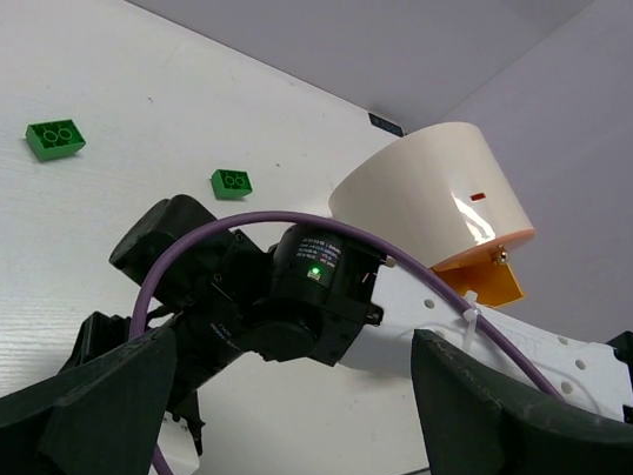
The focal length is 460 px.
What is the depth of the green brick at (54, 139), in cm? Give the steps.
Physical span ≈ 5.3 cm
Endpoints: (29, 144), (80, 135)
Span in the image = √((80 - 29)² + (144 - 135)²) = 52 px
Distance = focal length × physical span / span in the image = 460 × 5.3 / 52 = 46.9 cm
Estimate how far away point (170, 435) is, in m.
0.317
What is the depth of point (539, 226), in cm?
85.4
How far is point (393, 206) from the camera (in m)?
0.587
